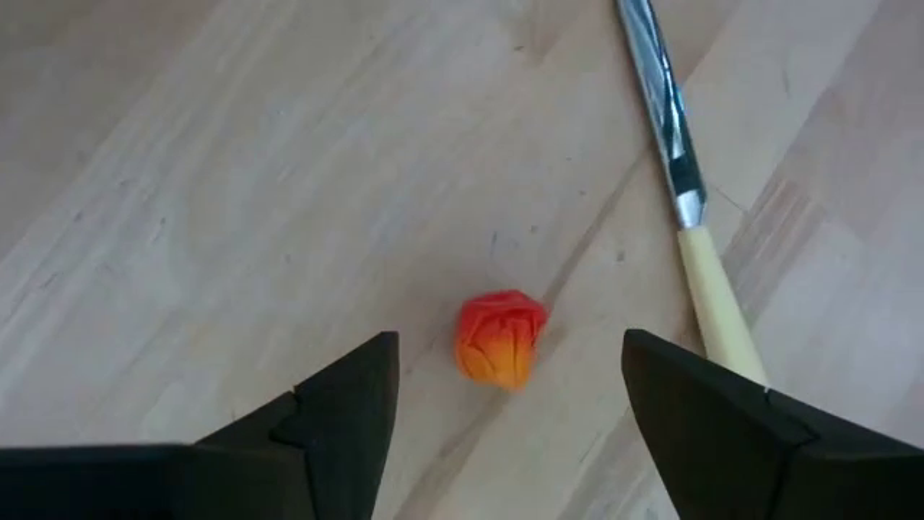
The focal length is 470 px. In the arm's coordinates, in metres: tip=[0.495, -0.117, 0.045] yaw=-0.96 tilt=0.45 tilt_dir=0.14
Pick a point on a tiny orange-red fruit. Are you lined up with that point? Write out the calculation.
Tiny orange-red fruit: pixel (501, 317)
Where the gripper would land: (483, 335)
Gap right in the picture ≈ 0.005 m
Gap up in the picture ≈ 0.006 m
Picture right, in the arm's axes = (cos(yaw), sin(yaw)) = (cos(-0.96), sin(-0.96)) = (0.574, -0.819)
Picture up, in the arm's axes = (-sin(yaw), cos(yaw)) = (0.819, 0.574)
Move = gap right × picture right + gap up × picture up = 0.005 × (0.574, -0.819) + 0.006 × (0.819, 0.574) = (0.008, -0.001) m
Goal = tip + move = (0.495, -0.117) + (0.008, -0.001) = (0.503, -0.118) m
Length of the move = √(0.008² + (-0.001)²) = 0.008 m
Lined up (within 0.02 m)? 0.008 < 0.02, so yes
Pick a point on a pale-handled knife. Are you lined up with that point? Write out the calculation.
Pale-handled knife: pixel (724, 325)
Where the gripper would land: (483, 335)
Gap right in the picture ≈ 0.086 m
Gap up in the picture ≈ 0.001 m
Picture right, in the arm's axes = (cos(yaw), sin(yaw)) = (cos(-0.96), sin(-0.96)) = (0.574, -0.819)
Picture up, in the arm's axes = (-sin(yaw), cos(yaw)) = (0.819, 0.574)
Move = gap right × picture right + gap up × picture up = 0.086 × (0.574, -0.819) + 0.001 × (0.819, 0.574) = (0.050, -0.070) m
Goal = tip + move = (0.495, -0.117) + (0.050, -0.070) = (0.545, -0.187) m
Length of the move = √(0.050² + (-0.070)²) = 0.086 m
Lined up (within 0.02 m)? 0.086 ≥ 0.02, so no
